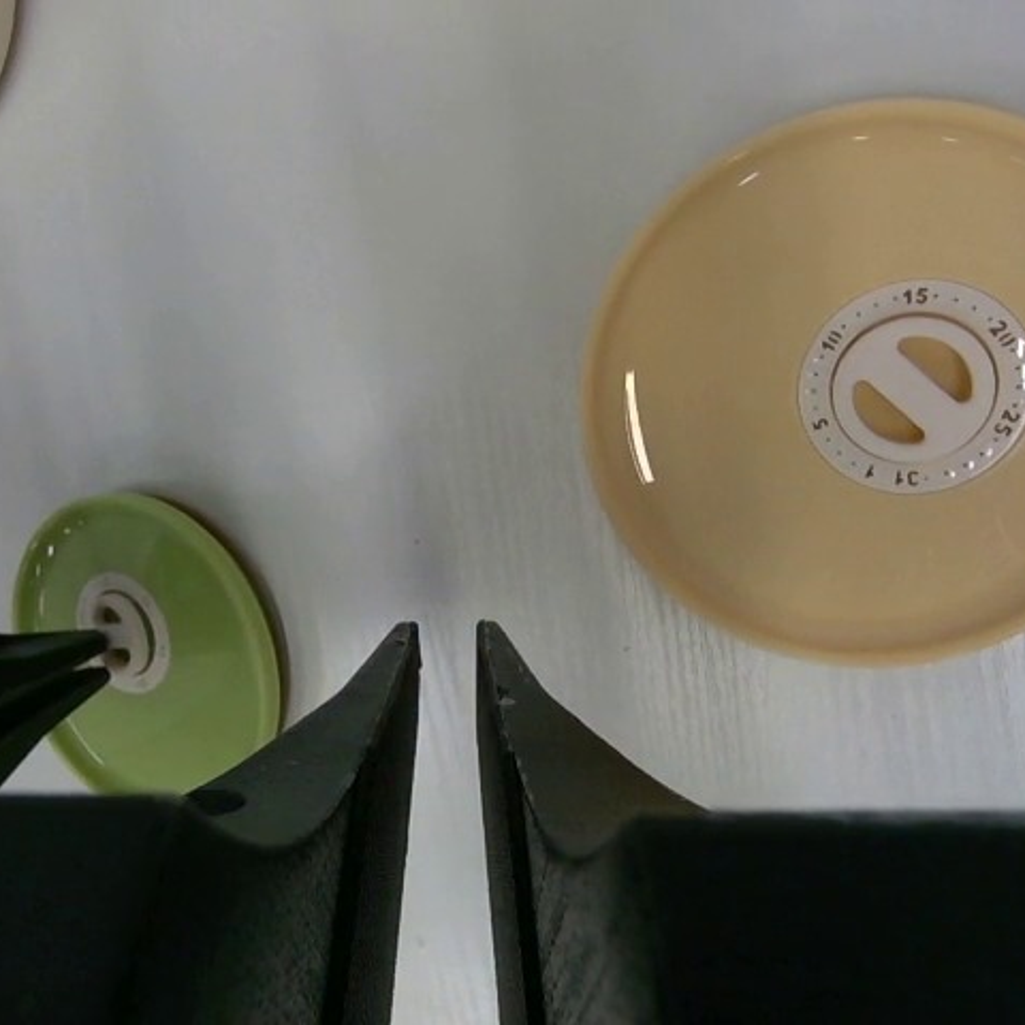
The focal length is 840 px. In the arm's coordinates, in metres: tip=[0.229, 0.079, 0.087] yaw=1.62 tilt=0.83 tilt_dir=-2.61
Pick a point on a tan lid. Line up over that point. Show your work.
Tan lid: pixel (863, 389)
Spot straight below the gripper: (576, 556)
Error right in the picture ≈ 0.064 m
Error up in the picture ≈ 0.043 m
Picture right, in the arm's axes = (cos(yaw), sin(yaw)) = (cos(1.62), sin(1.62)) = (-0.049, 0.999)
Picture up, in the arm's axes = (-sin(yaw), cos(yaw)) = (-0.999, -0.049)
Move = error right × picture right + error up × picture up = 0.064 × (-0.049, 0.999) + 0.043 × (-0.999, -0.049) = (-0.046, 0.062) m
Target = tip + move = (0.229, 0.079) + (-0.046, 0.062) = (0.183, 0.141) m
Distance to move = √((-0.046)² + 0.062²) = 0.077 m
Lined up before the move (within 0.02 m)? 0.077 ≥ 0.02, so no
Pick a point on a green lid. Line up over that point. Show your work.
Green lid: pixel (186, 710)
Spot straight below the gripper: (576, 556)
Error right in the picture ≈ -0.132 m
Error up in the picture ≈ -0.066 m
Picture right, in the arm's axes = (cos(yaw), sin(yaw)) = (cos(1.62), sin(1.62)) = (-0.049, 0.999)
Picture up, in the arm's axes = (-sin(yaw), cos(yaw)) = (-0.999, -0.049)
Move = error right × picture right + error up × picture up = -0.132 × (-0.049, 0.999) + (-0.066) × (-0.999, -0.049) = (0.072, -0.129) m
Target = tip + move = (0.229, 0.079) + (0.072, -0.129) = (0.301, -0.050) m
Distance to move = √(0.072² + (-0.129)²) = 0.148 m
Lined up before the move (within 0.02 m)? 0.148 ≥ 0.02, so no
